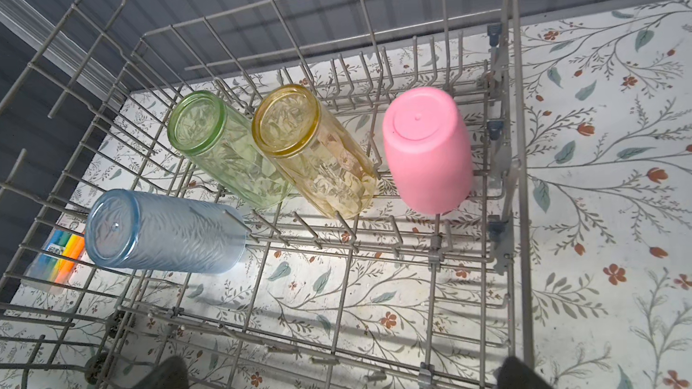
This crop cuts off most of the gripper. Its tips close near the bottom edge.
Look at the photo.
Along the gripper's pointing direction, the pink cup lies ahead of the fingertips by 0.172 m.
From the fingertips, the distance to the blue tumbler comes to 0.254 m.
The side-to-side move that centers the gripper on the pink cup is 0.066 m to the right.
